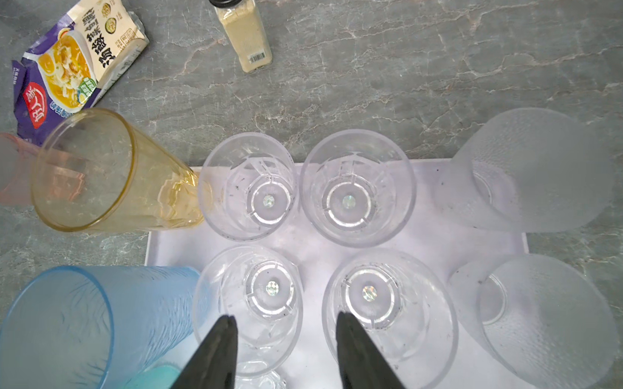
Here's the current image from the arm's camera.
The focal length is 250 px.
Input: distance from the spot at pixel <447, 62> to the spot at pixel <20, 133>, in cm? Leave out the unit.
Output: 59.6
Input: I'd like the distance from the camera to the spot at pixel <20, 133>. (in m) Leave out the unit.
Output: 0.333
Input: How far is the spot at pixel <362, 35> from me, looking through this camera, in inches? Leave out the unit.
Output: 12.5
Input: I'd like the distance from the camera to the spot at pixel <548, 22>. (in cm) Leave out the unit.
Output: 30.0
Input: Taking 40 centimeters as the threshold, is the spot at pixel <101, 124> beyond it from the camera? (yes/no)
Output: no
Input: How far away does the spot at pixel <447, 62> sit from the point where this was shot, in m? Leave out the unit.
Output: 0.302
